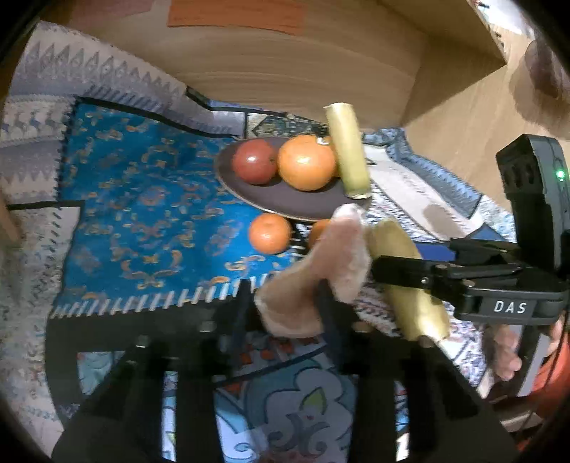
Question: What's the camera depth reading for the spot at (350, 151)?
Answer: 0.226 m

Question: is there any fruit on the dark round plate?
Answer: yes, there is

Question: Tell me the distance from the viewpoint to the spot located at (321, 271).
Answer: 0.131 m

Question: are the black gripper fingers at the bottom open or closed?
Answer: open

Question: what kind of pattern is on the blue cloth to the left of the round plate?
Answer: a gold floral pattern

